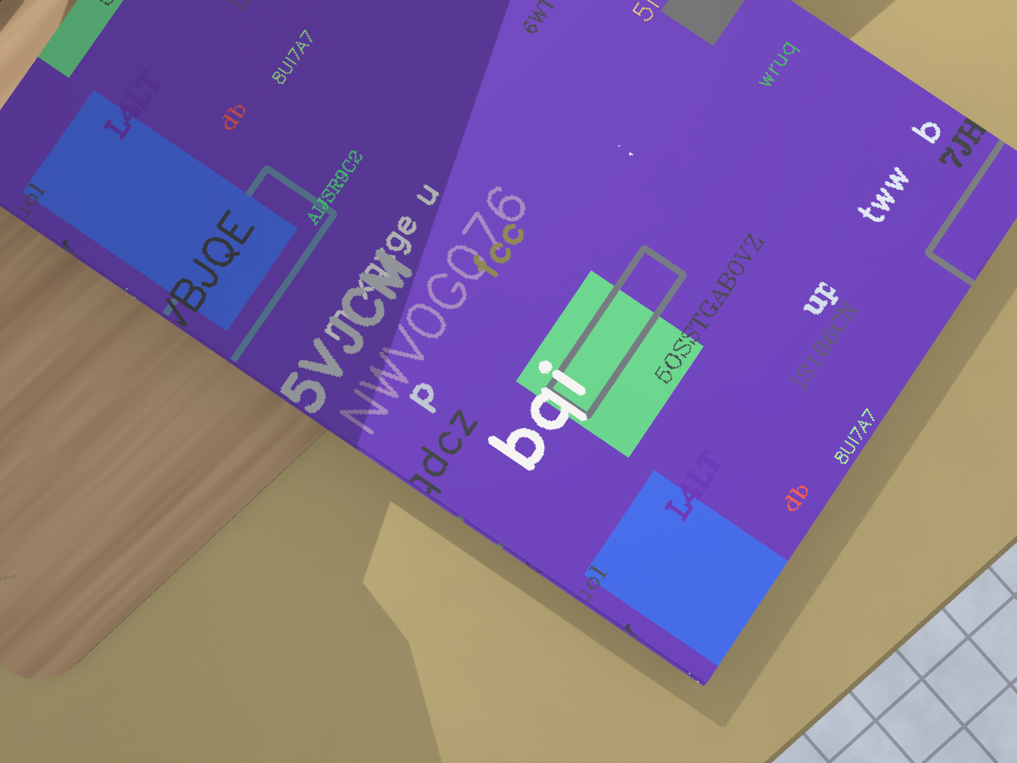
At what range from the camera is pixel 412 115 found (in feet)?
1.091

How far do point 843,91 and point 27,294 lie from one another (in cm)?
22.0

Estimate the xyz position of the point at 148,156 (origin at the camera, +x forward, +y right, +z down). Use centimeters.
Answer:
(33.2, -9.1, -5.7)

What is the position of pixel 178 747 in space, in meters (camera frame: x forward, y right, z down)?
(0.345, -0.087, 0.096)

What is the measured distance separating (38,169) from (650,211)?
155 mm

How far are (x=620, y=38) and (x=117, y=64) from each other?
0.128 m

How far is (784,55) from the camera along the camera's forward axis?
33.3 centimetres

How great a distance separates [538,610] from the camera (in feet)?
1.136

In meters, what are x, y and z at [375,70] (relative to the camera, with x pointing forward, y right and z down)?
(0.333, -0.034, -0.079)

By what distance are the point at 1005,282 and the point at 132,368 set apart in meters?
0.234

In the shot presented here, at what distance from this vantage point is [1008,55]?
35.3cm

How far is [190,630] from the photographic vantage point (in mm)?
346

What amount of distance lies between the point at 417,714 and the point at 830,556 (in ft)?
0.383

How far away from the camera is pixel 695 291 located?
0.331 meters

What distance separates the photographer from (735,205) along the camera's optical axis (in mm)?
332

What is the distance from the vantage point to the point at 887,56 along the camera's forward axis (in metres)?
0.353

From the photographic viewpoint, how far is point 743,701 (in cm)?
34.5
